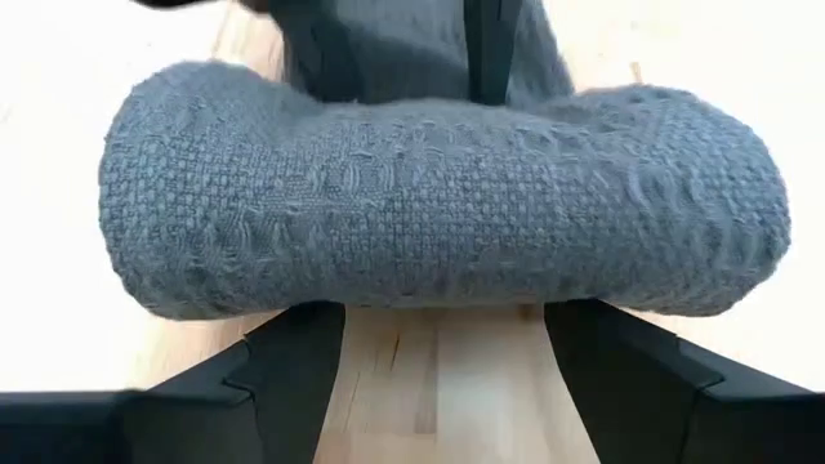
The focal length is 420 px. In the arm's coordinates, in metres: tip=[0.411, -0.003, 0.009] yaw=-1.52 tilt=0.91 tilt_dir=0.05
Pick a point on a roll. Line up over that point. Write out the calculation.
Roll: at (438, 193)
Where the gripper would land: (453, 304)
Gap right in the picture ≈ -0.007 m
Gap up in the picture ≈ -0.001 m
Picture right, in the arm's axes = (cos(yaw), sin(yaw)) = (cos(-1.52), sin(-1.52)) = (0.051, -0.999)
Picture up, in the arm's axes = (-sin(yaw), cos(yaw)) = (0.999, 0.051)
Move = gap right × picture right + gap up × picture up = -0.007 × (0.051, -0.999) + (-0.001) × (0.999, 0.051) = (-0.001, 0.007) m
Target = tip + move = (0.411, -0.003) + (-0.001, 0.007) = (0.410, 0.004) m
Distance to move = √((-0.001)² + 0.007²) = 0.007 m
Lined up already (within 0.02 m)? 0.007 < 0.02, so yes
